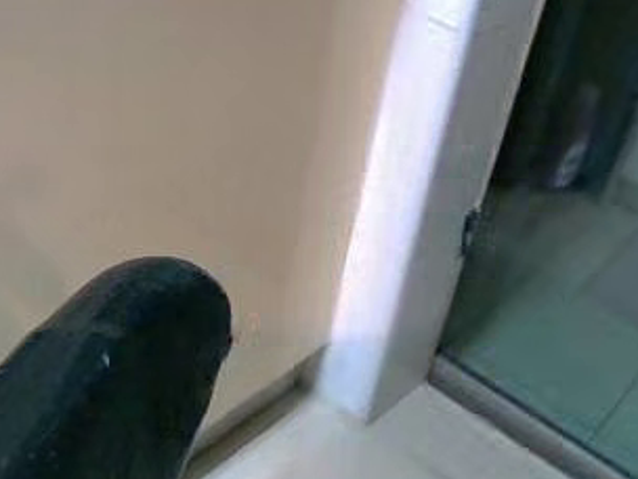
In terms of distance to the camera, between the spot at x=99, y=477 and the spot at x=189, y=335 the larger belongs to the spot at x=189, y=335.
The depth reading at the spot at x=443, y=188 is 965 mm.
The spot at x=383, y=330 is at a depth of 1040 mm.
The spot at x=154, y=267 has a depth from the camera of 94 mm.
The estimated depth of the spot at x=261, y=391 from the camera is 1095 mm.
